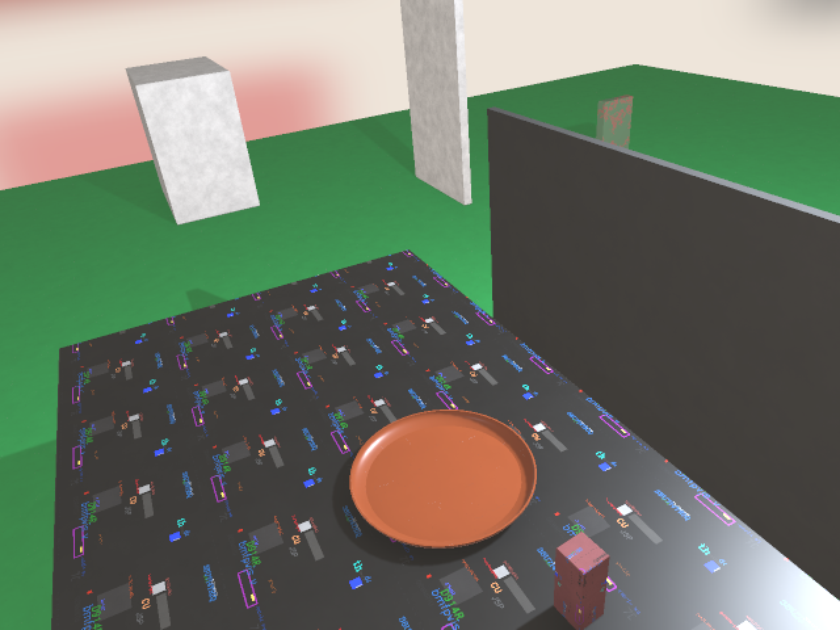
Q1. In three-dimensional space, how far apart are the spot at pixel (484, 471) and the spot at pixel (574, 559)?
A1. around 0.24 m

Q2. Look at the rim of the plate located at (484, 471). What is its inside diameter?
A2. around 0.24 m

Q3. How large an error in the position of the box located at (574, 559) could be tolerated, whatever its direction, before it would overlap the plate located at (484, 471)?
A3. around 0.10 m

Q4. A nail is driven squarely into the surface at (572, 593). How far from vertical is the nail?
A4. around 90°

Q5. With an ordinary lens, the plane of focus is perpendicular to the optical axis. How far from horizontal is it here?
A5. around 59°

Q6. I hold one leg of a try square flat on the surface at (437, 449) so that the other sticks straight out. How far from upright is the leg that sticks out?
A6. around 0°

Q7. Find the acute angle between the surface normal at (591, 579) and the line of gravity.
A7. around 90°

